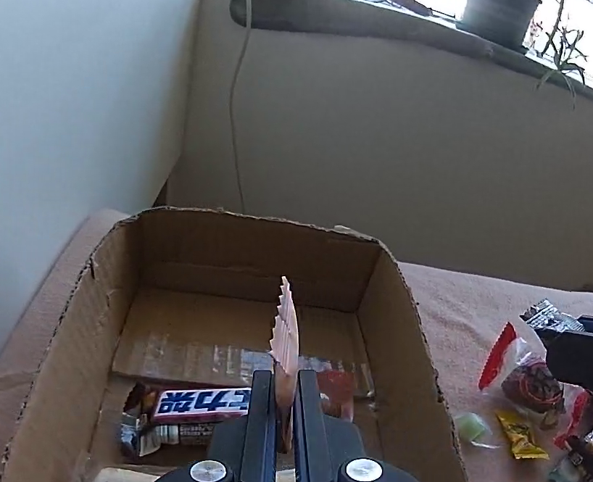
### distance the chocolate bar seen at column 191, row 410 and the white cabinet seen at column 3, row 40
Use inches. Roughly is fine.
They're about 8 inches apart.

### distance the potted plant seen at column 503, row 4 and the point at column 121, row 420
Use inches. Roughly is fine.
They're about 32 inches apart.

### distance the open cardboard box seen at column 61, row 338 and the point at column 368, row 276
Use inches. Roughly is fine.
They're about 8 inches apart.

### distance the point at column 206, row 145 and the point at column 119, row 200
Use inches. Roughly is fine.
They're about 12 inches apart.

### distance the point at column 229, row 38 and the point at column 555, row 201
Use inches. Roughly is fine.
They're about 28 inches apart.

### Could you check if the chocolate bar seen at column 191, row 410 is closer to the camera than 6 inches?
No.

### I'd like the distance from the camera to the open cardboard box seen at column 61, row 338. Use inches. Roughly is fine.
The depth is 7 inches.

